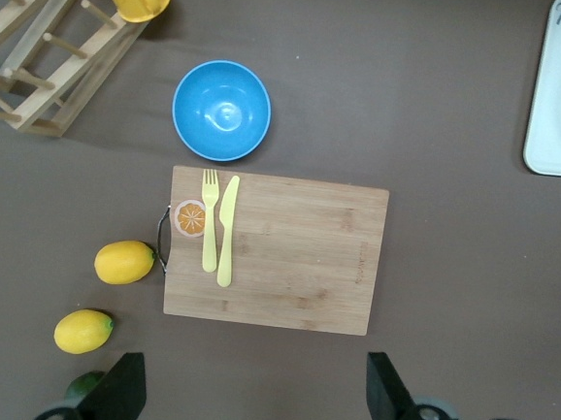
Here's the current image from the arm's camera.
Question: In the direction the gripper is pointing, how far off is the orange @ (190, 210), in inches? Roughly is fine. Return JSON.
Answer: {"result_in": 16}

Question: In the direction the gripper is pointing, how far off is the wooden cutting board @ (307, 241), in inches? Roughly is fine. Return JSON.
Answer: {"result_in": 17}

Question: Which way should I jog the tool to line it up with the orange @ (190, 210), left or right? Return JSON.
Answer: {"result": "left"}

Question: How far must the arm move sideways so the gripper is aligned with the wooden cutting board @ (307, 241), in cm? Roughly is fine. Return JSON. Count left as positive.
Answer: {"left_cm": -5}

